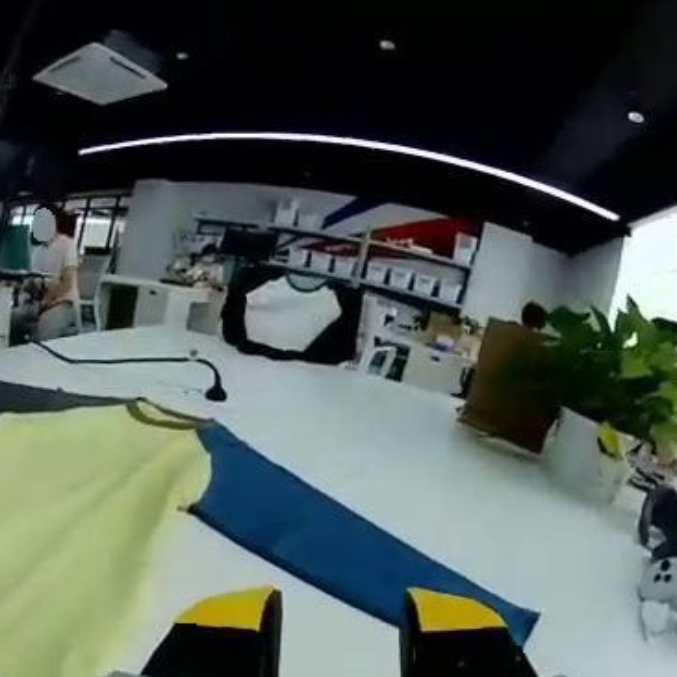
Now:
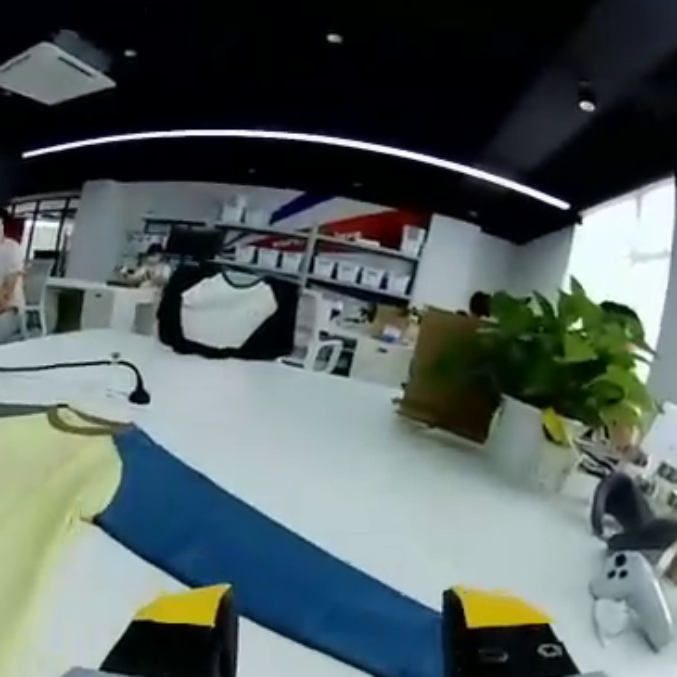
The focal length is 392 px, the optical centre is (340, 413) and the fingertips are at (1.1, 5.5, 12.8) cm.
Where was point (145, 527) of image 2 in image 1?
[241, 518]
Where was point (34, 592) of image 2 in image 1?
[137, 577]
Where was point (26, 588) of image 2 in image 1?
[129, 573]
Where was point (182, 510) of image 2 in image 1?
[275, 504]
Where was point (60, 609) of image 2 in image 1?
[164, 593]
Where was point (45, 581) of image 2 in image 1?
[146, 566]
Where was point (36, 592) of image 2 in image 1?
[139, 577]
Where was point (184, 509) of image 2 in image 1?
[277, 502]
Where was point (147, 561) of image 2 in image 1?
[248, 549]
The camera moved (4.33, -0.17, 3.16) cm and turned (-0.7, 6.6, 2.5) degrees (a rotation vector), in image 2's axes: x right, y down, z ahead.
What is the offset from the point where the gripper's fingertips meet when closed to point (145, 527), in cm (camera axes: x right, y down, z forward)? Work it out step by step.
Match in image 1: (241, 518)
Lens distortion: too large to triangulate
Estimated depth ~ 29.5 cm
Right of the camera ~ -16.6 cm
Down from the camera ~ 9.7 cm
Offset = (right, down, depth) - fingertips = (-16.6, 9.7, 29.5) - (1.1, 5.5, 12.8) = (-17.7, 4.2, 16.7) cm
Between the fingers? no
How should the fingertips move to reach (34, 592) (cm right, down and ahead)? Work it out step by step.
Match in image 1: (137, 577)
Lens distortion: too large to triangulate
Estimated depth ~ 18.0 cm
Right of the camera ~ -20.4 cm
Down from the camera ~ 11.9 cm
Offset = (right, down, depth) - fingertips = (-20.4, 11.9, 18.0) - (1.1, 5.5, 12.8) = (-21.5, 6.4, 5.2) cm
Between the fingers? no
